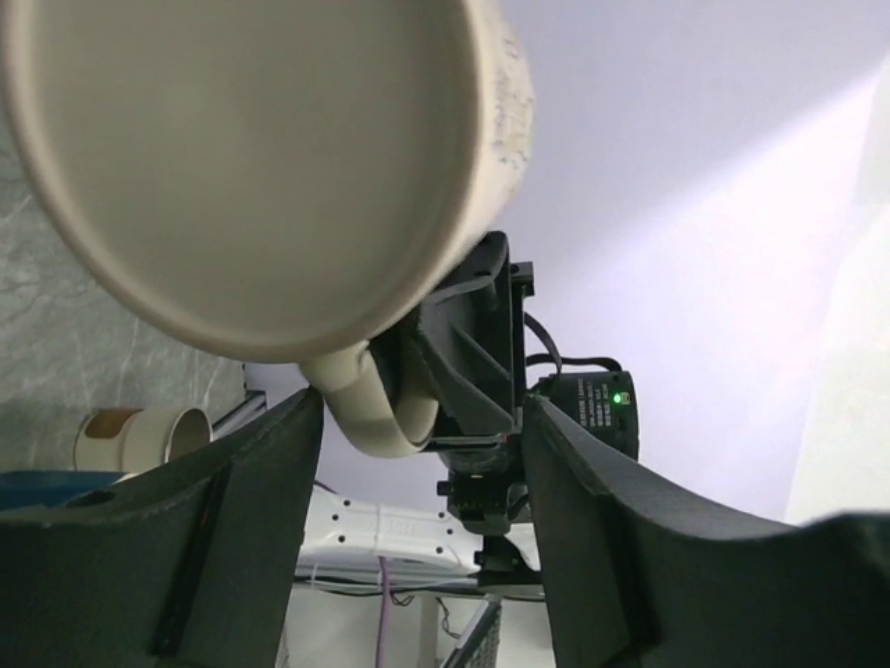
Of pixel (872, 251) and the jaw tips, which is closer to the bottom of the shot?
the jaw tips
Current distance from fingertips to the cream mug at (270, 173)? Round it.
about 7 centimeters
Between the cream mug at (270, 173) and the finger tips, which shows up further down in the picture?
the finger tips
